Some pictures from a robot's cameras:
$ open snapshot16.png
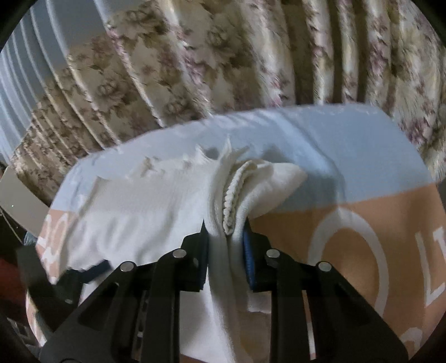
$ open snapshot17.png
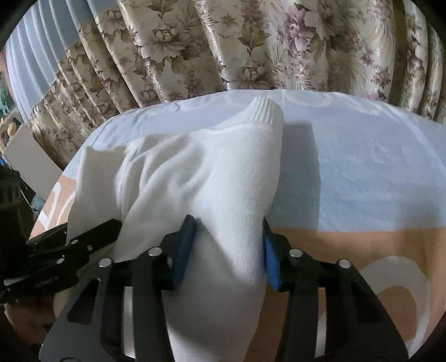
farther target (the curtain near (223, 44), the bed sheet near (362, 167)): The curtain.
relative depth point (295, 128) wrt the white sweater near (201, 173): 43 millimeters.
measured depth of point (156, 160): 166 millimeters.
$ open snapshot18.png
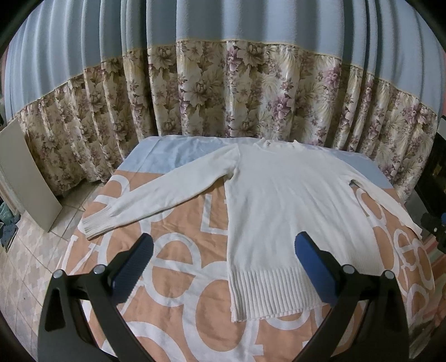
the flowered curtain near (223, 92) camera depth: 756 millimeters.
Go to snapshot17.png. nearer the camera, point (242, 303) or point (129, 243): Point (242, 303).
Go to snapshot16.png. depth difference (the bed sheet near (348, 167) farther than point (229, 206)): 79 millimeters.
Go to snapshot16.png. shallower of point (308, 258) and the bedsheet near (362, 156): Point (308, 258).
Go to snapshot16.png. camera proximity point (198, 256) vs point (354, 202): Point (198, 256).
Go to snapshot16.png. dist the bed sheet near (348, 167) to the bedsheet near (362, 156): 41 millimeters.
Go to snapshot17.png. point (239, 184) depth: 119 millimeters.
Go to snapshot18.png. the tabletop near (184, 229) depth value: 342 millimeters.
